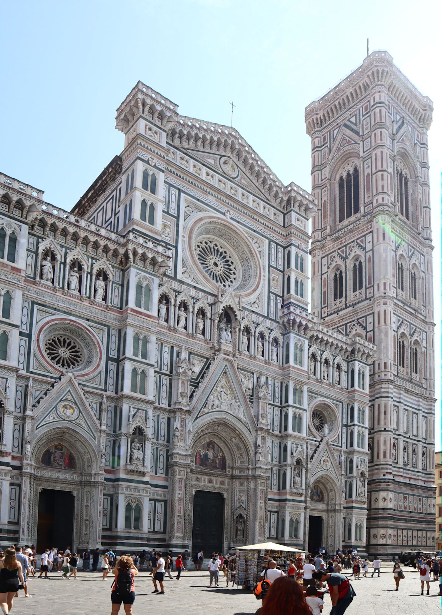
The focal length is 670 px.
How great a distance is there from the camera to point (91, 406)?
31203mm

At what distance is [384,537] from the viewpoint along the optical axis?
46.7 m

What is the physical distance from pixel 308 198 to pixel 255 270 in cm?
777

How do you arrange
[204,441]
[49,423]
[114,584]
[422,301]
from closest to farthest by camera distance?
[114,584], [49,423], [204,441], [422,301]

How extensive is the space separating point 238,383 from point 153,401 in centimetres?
643

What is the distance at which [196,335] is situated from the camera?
120 ft

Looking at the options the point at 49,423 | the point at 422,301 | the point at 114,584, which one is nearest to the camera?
the point at 114,584

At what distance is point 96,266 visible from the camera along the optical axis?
33062mm

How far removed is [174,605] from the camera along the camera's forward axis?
17938 mm

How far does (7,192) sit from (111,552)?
53.5 ft

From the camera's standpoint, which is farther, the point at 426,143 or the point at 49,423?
the point at 426,143

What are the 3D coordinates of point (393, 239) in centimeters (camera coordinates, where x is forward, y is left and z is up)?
(5497, -1410, 559)

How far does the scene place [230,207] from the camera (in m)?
41.8

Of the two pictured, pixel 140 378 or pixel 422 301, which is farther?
pixel 422 301

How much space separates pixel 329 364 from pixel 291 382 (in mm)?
5273

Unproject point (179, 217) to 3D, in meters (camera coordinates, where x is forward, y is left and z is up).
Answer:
(38.56, 2.36, 5.18)

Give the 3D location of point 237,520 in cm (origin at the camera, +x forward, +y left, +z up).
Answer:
(3684, -89, -1170)

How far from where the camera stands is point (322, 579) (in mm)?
11906

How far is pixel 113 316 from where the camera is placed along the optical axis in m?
33.2

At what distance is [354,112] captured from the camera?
61188 millimetres

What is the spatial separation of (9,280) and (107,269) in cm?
577

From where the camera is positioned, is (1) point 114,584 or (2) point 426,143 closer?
(1) point 114,584

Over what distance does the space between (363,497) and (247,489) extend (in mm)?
10703
